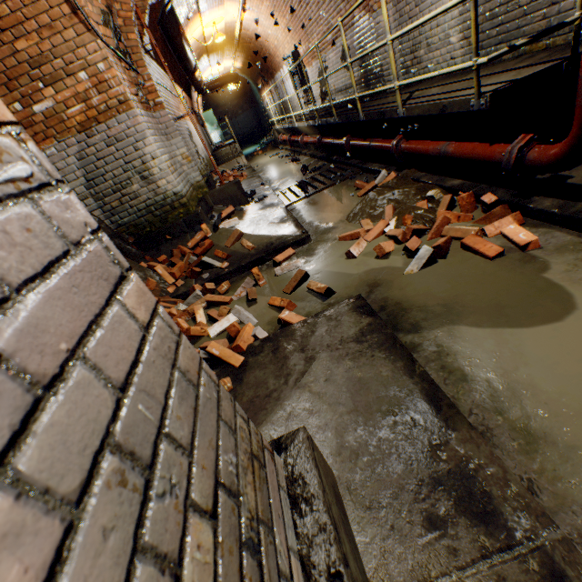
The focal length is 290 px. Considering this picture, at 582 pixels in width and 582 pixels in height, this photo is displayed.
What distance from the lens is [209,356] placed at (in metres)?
2.57

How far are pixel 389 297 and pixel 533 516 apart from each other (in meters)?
1.58

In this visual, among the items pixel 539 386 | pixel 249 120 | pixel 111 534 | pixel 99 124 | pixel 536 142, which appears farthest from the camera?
pixel 249 120

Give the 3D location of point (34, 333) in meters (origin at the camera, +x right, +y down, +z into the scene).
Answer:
(-0.30, 0.05, 0.33)

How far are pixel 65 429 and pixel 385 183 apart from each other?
4646 mm

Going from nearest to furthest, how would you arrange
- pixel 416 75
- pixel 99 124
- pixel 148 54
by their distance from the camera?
pixel 99 124, pixel 416 75, pixel 148 54

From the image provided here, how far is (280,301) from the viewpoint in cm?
283

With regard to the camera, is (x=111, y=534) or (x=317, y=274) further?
(x=317, y=274)

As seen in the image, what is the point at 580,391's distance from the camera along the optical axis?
1.37 meters

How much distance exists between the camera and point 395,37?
3.23 meters

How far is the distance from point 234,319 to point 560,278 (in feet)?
8.48

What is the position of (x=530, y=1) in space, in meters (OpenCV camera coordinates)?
(2.58, -3.12, 3.13)

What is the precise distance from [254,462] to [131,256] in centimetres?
442

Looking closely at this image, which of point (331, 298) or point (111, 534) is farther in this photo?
point (331, 298)

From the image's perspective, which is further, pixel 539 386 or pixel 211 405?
pixel 539 386

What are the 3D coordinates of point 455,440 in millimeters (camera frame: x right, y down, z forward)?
(724, 660, 1284)

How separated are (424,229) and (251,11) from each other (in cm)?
1165

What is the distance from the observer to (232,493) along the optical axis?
1.98ft

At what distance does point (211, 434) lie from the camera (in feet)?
2.06

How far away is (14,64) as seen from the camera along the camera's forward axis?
11.5 ft

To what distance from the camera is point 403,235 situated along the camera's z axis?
9.75 feet

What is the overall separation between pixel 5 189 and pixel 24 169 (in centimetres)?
7

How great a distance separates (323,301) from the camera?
8.91 ft
